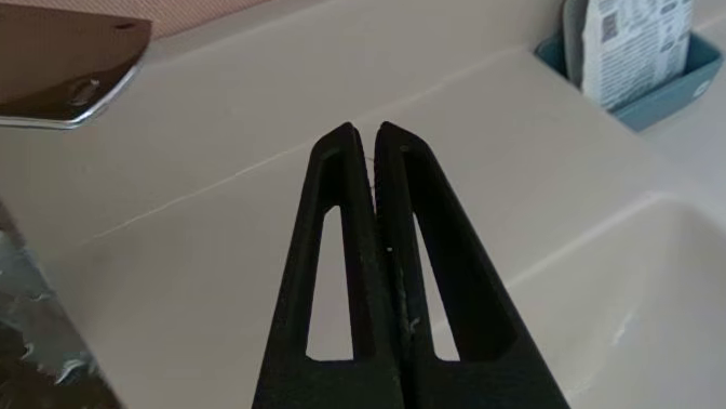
(1) Which is nearest the camera out of pixel (76, 218) and pixel (451, 88)? Format: JSON
Solution: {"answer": "pixel (76, 218)"}
(2) Which is nearest the camera out of pixel (666, 128) and pixel (300, 5)? Format: JSON
Solution: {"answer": "pixel (300, 5)"}
(3) Which is nearest the camera out of pixel (381, 39) and pixel (196, 392)? Format: JSON
Solution: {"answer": "pixel (196, 392)"}
(4) What's the length of the vector from pixel (381, 39) to pixel (300, 5) (cm)? Roughly is fine. Format: JSON
Solution: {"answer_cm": 5}
(5) Quick check: how far is pixel (196, 392) from pixel (666, 128) (cm)? Roughly is fine. Format: JSON
Solution: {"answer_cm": 31}
(6) i need the depth for pixel (192, 11)
In cm, please. Roughly is fine. Format: JSON
Solution: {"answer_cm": 27}
